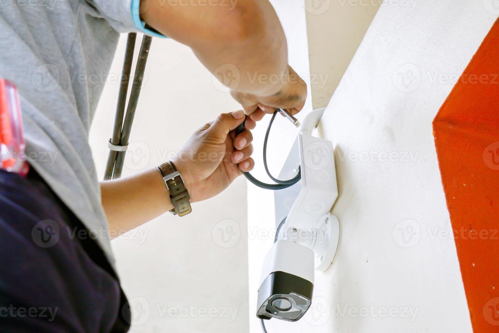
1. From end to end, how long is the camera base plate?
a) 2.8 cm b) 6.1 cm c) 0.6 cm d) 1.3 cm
b
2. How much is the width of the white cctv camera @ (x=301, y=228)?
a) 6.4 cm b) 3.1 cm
a
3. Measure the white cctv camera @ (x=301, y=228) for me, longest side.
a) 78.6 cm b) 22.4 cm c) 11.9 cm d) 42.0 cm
b
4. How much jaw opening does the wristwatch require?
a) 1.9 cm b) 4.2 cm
a
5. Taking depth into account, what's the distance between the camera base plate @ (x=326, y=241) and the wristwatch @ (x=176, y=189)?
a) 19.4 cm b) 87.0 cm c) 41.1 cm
a
